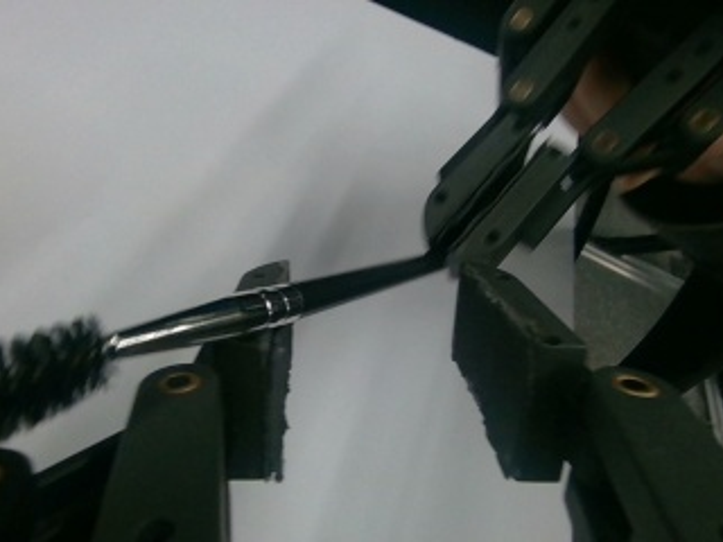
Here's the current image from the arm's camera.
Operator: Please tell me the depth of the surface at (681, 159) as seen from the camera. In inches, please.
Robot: 4.8 in
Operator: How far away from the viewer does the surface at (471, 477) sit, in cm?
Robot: 21.6 cm
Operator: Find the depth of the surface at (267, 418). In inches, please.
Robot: 3.1 in
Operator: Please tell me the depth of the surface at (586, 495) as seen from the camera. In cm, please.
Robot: 6.8 cm
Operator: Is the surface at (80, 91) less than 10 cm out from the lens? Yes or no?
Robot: no
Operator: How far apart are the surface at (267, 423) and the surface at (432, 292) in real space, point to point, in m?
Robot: 0.199 m
